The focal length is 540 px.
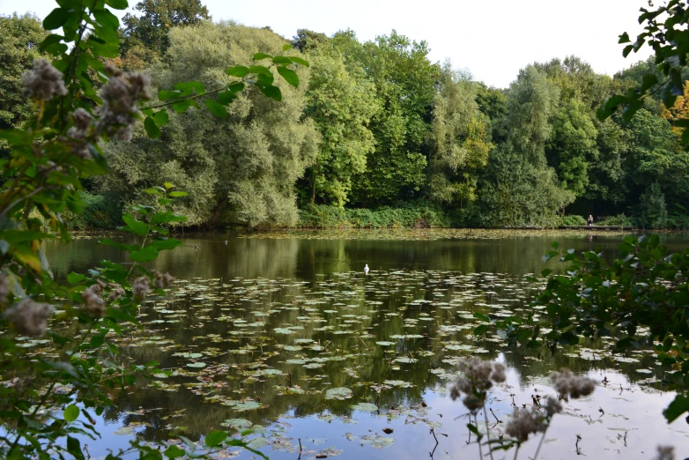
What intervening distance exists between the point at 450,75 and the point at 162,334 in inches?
1064

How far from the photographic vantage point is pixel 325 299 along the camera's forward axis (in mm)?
8664

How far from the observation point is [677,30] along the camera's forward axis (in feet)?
5.55

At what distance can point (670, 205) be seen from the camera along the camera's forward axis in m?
32.9

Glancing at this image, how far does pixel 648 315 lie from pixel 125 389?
4082 millimetres

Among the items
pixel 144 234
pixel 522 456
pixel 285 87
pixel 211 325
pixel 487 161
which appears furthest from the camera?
pixel 487 161

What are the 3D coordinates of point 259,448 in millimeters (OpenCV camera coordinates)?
(-559, 1440, 3529)

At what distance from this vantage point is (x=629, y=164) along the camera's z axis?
33750 mm

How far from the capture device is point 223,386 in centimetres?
457

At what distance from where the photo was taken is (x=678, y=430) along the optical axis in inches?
158

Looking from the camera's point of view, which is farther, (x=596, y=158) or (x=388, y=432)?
(x=596, y=158)

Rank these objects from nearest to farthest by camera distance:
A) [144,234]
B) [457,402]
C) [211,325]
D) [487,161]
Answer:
[144,234]
[457,402]
[211,325]
[487,161]

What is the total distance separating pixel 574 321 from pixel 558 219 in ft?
104

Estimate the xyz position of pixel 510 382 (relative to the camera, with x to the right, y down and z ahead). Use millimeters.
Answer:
(1544, 1413, 4988)

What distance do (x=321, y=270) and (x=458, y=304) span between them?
445cm

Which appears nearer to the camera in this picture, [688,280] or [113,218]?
[688,280]

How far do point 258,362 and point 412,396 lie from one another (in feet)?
5.21

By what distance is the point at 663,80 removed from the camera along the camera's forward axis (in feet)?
5.67

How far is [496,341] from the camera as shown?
637cm

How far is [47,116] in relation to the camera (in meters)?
1.25

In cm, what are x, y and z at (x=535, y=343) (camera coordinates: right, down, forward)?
(80, 48, 225)

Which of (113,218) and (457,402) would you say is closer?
(457,402)

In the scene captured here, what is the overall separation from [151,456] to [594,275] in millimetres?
1857
